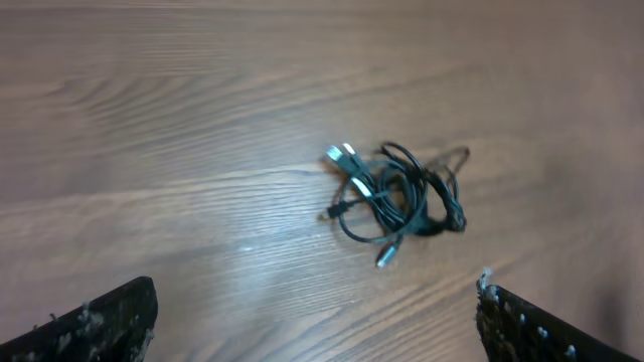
camera to pixel (x=482, y=107) distance pls
No need to be exact. 0.47 m
Give me the range from the camera to pixel (x=549, y=37). No need to be exact. 0.55 m
What's the camera-distance offset of pixel (x=201, y=62) beyond pixel (x=79, y=132)? No need to be exact. 0.05 m
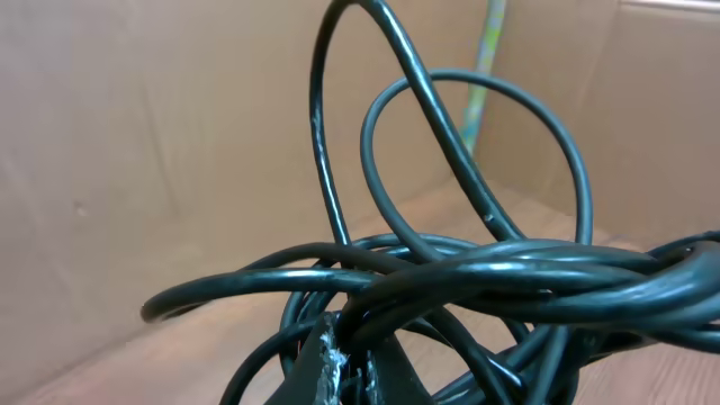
camera to pixel (x=277, y=368) distance pls
No need to be exact. 0.50 m
Give me the range from the camera to pixel (x=585, y=304). No need to be exact. 0.07 m
What's the camera-distance offset of pixel (x=487, y=371) beyond pixel (x=675, y=306)? No need to be exact. 0.03 m
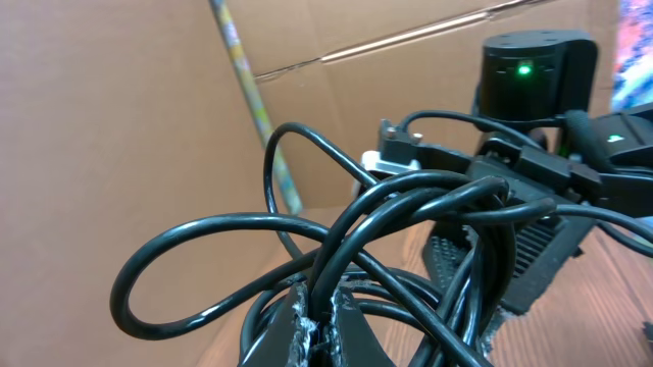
camera to pixel (x=535, y=156) distance pls
No need to be exact. 0.18 m
Give me the range from the camera to pixel (x=632, y=209). No need to be exact. 0.19 m
What's the camera-distance offset of pixel (x=570, y=117) beyond pixel (x=413, y=304)? No need to be exact. 0.12 m
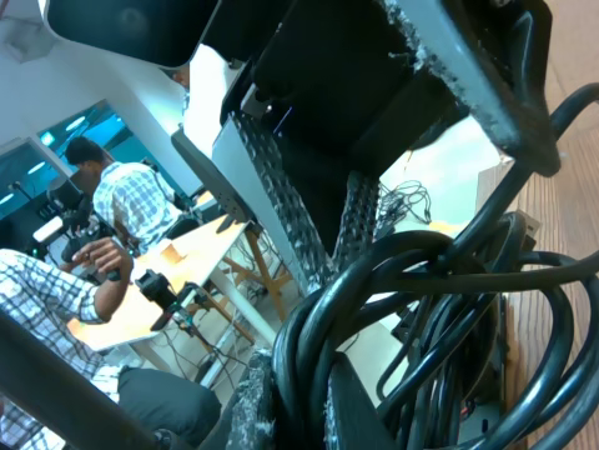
camera to pixel (x=351, y=238) distance pls
No need to be exact. 0.12 m
Give me the range from the camera to pixel (x=29, y=124). No need to be exact. 4.24 m
What's the camera-distance offset of pixel (x=277, y=284) beyond pixel (x=451, y=273)? No need to be exact. 2.38 m
